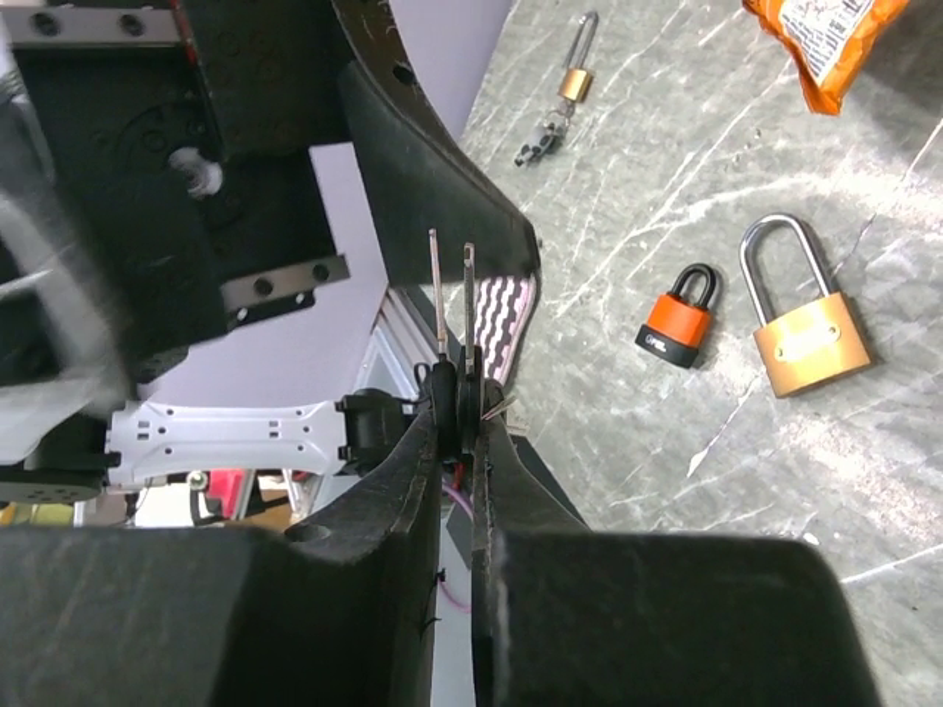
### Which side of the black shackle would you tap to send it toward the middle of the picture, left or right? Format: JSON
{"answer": "right"}

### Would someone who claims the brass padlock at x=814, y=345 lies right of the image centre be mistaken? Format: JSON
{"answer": "no"}

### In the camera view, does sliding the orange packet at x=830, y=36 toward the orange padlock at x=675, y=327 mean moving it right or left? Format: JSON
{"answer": "left"}

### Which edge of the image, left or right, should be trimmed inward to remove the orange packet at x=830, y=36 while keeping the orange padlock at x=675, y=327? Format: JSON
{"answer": "right"}

